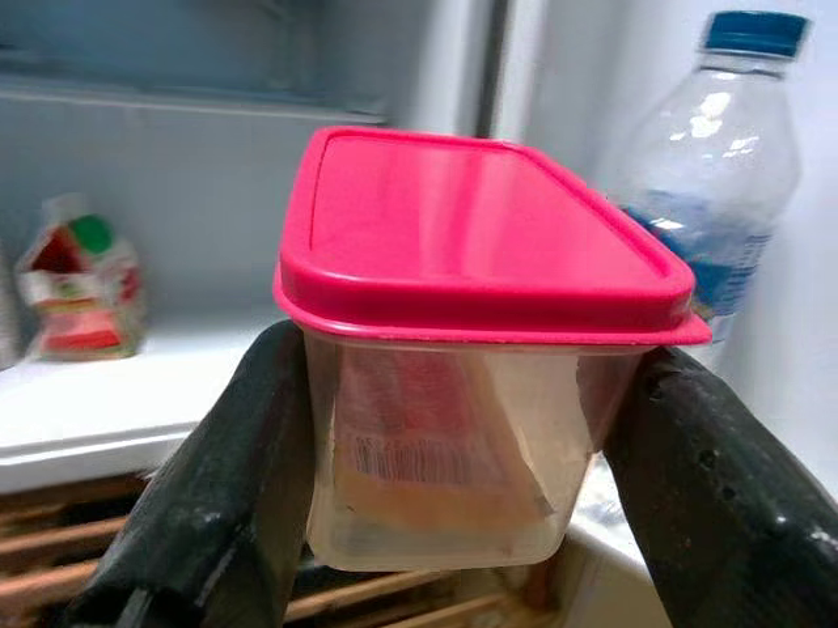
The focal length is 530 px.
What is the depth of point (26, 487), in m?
0.330
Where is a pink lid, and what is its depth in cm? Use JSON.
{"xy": [368, 251], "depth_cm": 7.3}
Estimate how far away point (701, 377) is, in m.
0.076
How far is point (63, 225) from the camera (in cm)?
37.9
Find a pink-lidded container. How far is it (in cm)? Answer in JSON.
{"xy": [478, 304], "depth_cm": 6.6}
